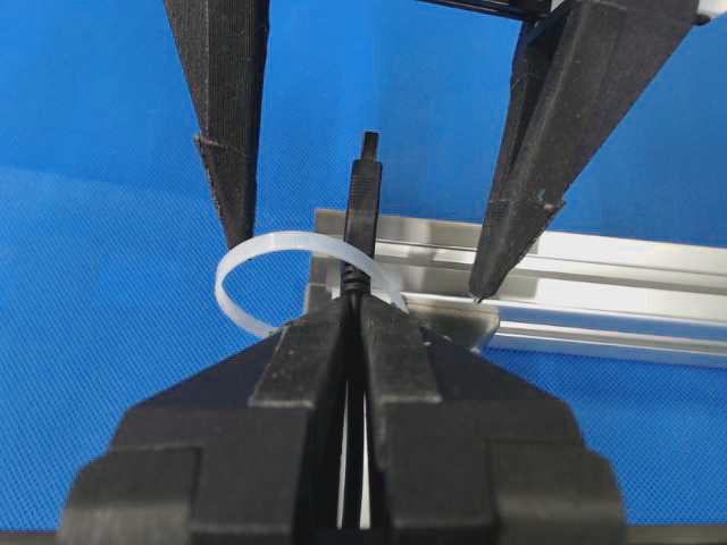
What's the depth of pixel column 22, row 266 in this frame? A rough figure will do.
Close to 24 centimeters.

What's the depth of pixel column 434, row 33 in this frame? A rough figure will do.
Close to 32 centimeters.

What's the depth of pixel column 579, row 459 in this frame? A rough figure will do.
Close to 8 centimeters.

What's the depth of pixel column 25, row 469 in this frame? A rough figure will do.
Close to 21 centimeters.

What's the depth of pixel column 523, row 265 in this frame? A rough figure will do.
Close to 22 centimeters.

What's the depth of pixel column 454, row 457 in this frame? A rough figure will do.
Close to 8 centimeters.

